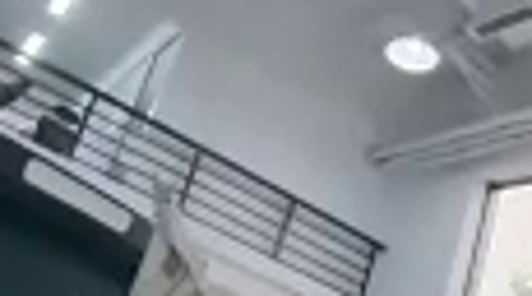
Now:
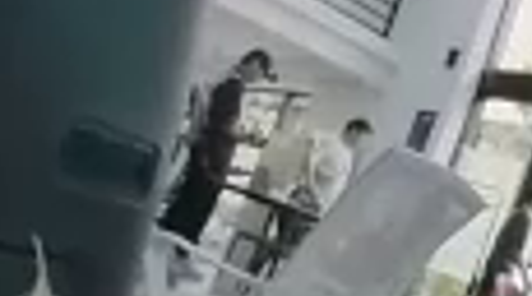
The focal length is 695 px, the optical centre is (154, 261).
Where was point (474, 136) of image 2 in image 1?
out of view
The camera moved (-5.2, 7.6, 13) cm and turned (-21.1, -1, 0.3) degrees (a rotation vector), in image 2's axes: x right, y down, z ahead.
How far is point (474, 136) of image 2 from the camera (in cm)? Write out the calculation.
Same point in image 1: out of view, so can't triangulate
Depth ≈ 619.9 cm
